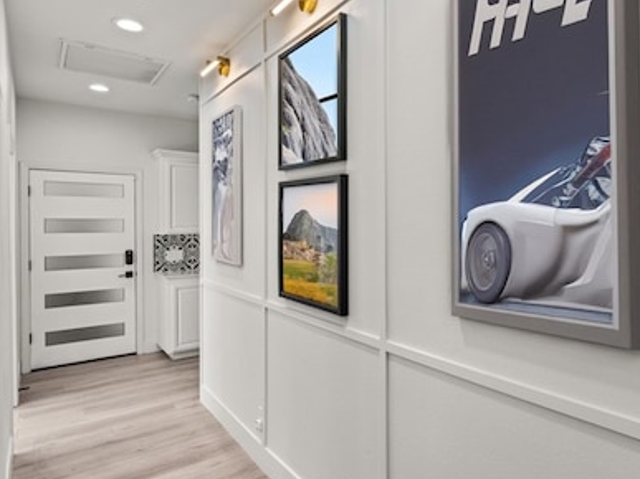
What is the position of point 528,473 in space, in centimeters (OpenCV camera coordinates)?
(59, 65, 127)

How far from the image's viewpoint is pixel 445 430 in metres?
1.55

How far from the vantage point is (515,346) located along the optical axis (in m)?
1.29

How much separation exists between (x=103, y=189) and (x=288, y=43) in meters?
3.54

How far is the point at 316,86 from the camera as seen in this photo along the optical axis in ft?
7.31

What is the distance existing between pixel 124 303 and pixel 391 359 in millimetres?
4330

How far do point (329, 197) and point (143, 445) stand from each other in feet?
7.41

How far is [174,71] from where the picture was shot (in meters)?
3.97

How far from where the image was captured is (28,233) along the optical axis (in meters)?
5.08

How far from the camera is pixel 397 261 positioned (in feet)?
5.71

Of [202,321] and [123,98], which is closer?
[202,321]

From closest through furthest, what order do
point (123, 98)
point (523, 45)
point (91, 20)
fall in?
point (523, 45)
point (91, 20)
point (123, 98)

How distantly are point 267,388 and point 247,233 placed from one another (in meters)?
0.94

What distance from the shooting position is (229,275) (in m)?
3.43

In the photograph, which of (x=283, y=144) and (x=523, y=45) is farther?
(x=283, y=144)

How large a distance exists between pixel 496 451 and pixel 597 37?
1.18 m

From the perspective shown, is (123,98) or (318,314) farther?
(123,98)

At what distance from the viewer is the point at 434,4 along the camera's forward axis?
5.02ft

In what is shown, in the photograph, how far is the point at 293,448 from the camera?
2559 millimetres

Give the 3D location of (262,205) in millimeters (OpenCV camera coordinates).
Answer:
(-317, -204, 2871)

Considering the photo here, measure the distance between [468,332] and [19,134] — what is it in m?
5.02

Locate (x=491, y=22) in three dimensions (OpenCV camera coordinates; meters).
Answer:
(0.50, -0.63, 1.27)

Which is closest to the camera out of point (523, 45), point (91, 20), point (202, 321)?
point (523, 45)
